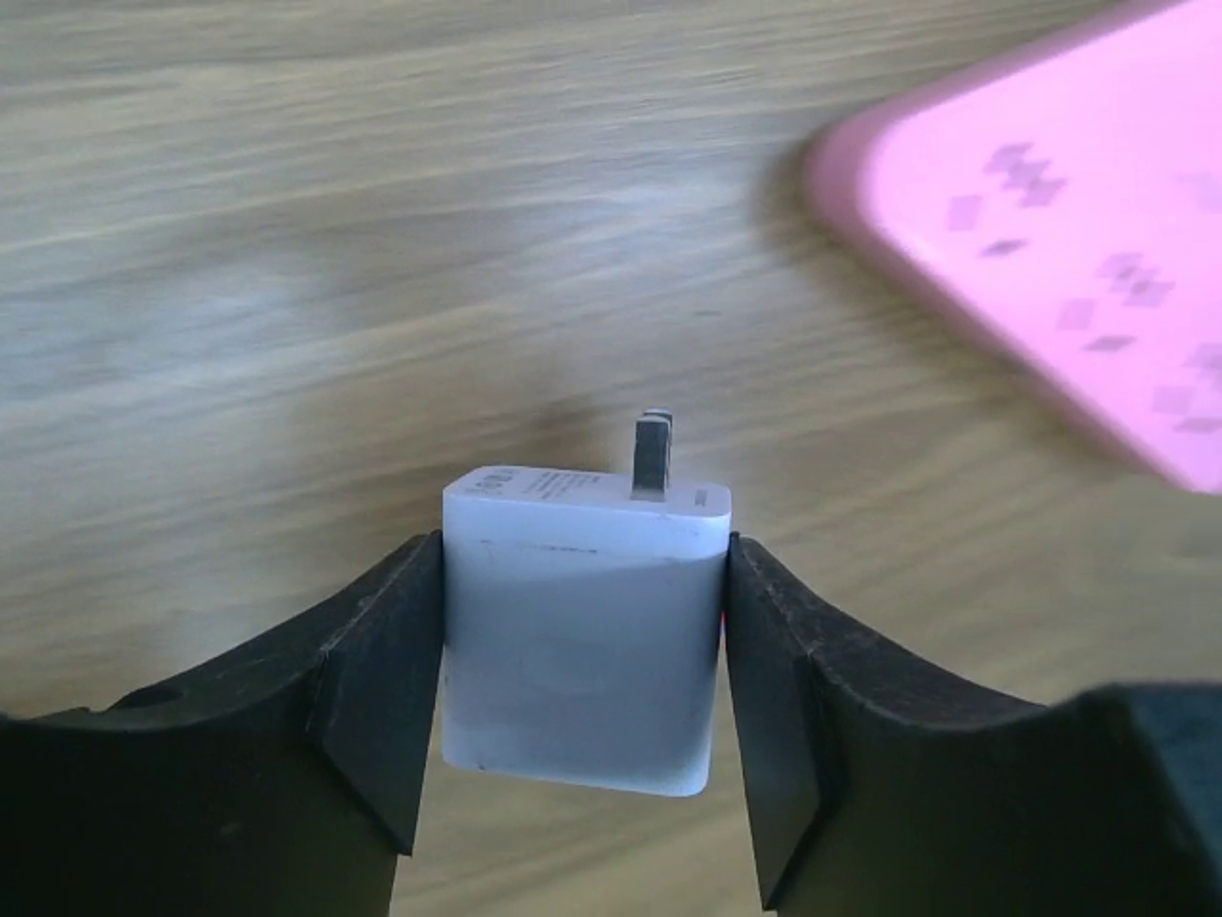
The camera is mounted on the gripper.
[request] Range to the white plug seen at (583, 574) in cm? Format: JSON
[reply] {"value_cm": 13.3}
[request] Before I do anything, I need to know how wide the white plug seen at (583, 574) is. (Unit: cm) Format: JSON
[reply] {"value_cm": 5.0}
